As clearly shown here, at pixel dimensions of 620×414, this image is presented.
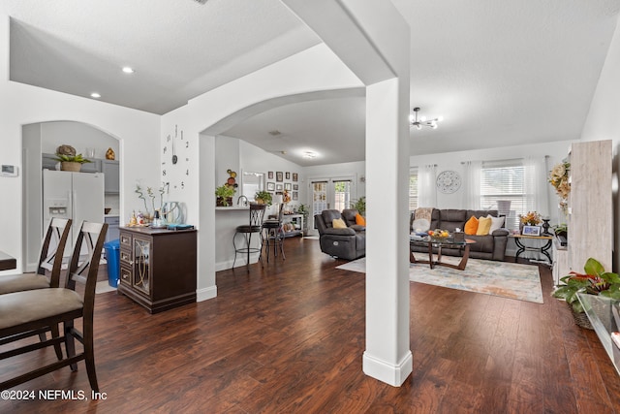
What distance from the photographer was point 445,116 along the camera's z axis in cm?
498

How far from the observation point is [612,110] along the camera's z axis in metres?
2.66

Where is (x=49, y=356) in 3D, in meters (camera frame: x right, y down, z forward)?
(-1.92, 1.10, 2.13)

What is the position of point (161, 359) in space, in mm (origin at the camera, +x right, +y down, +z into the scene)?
(-1092, 1117, 2117)

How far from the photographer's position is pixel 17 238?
280cm

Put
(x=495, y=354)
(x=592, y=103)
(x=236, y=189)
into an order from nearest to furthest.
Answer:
1. (x=495, y=354)
2. (x=592, y=103)
3. (x=236, y=189)

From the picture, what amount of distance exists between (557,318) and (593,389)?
1333 mm

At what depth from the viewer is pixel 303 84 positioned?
8.35ft

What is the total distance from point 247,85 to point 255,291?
96.6 inches

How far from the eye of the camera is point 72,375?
6.21 feet

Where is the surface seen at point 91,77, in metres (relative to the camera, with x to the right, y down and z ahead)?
(-2.45, -1.45, 3.23)

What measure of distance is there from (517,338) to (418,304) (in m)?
0.98

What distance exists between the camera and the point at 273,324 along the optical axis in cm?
273

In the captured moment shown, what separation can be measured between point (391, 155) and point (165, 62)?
2527 millimetres

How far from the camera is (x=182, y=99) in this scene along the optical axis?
382cm

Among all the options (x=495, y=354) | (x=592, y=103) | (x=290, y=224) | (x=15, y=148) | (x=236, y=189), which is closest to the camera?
(x=495, y=354)

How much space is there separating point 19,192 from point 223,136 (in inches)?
161

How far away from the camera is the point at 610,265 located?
8.59ft

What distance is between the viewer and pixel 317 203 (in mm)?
9828

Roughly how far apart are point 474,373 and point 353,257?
3.65 meters

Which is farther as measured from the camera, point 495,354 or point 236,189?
point 236,189

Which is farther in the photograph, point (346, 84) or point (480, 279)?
point (480, 279)

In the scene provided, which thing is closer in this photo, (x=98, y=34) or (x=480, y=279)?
(x=98, y=34)
